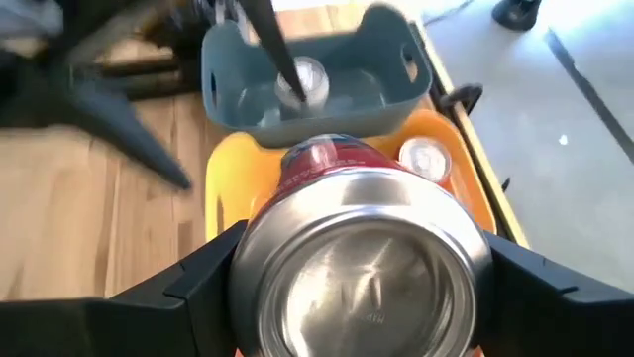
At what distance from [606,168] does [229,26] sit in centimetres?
174.3

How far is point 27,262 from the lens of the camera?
405mm

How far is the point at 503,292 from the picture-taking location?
75 millimetres

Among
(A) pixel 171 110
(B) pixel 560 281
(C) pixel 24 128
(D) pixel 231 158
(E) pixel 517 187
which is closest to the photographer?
(B) pixel 560 281

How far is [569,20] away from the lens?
1874mm

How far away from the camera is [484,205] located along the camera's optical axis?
0.322 meters

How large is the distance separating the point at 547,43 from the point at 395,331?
2260 millimetres

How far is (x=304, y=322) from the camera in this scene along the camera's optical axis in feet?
0.254

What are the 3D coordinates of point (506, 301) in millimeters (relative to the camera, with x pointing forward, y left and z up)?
(74, -42, -28)

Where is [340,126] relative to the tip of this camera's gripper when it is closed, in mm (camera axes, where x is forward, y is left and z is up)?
(269, -9, 80)

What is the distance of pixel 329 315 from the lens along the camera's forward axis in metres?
0.079

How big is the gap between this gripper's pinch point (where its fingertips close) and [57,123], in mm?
144

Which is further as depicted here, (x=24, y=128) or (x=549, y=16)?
(x=549, y=16)

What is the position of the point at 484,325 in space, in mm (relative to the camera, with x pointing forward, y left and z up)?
(80, -40, -37)

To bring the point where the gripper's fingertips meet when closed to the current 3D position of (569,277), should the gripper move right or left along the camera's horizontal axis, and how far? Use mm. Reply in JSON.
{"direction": "right", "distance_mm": 41}

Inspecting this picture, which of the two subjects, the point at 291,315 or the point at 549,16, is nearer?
the point at 291,315

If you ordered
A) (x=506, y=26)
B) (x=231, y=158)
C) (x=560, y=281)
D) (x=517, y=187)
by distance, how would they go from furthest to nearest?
(x=506, y=26) → (x=517, y=187) → (x=231, y=158) → (x=560, y=281)

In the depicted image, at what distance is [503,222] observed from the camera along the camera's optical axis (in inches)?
16.63

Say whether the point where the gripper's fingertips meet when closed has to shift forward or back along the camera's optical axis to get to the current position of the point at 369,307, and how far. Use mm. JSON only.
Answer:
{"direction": "back", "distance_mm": 30}

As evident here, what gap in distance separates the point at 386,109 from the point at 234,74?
0.251 metres

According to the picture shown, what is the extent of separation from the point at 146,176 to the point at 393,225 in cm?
47.6

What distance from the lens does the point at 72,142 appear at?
0.485 metres

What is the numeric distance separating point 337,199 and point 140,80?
0.560 meters

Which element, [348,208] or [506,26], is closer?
[348,208]

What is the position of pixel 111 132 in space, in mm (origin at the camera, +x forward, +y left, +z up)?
(152, 101, 22)

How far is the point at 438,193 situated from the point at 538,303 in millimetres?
29

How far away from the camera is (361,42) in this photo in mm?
501
